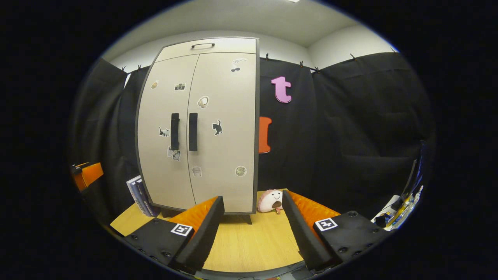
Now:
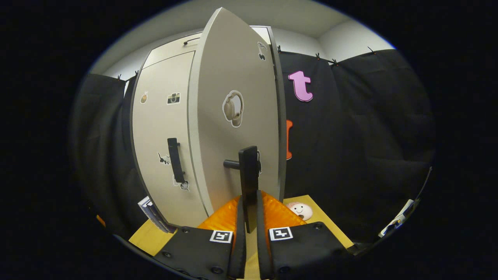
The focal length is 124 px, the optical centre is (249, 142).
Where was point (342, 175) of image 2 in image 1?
[317, 168]
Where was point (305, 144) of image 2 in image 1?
[282, 138]
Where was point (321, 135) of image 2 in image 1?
[296, 131]
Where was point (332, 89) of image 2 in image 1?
[310, 94]
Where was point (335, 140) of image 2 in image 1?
[310, 136]
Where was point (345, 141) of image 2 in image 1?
[319, 137]
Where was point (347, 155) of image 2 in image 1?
[321, 150]
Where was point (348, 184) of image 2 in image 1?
[322, 176]
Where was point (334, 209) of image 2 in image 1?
hidden
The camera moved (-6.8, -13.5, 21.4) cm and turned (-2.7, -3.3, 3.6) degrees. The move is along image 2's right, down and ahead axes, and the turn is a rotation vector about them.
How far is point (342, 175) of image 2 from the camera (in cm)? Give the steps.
Same point in image 1: (317, 168)
Lens distortion: too large to triangulate
Estimated depth ≈ 83.0 cm
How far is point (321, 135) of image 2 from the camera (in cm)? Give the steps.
Same point in image 1: (296, 131)
Lens distortion: too large to triangulate
Estimated depth ≈ 84.2 cm
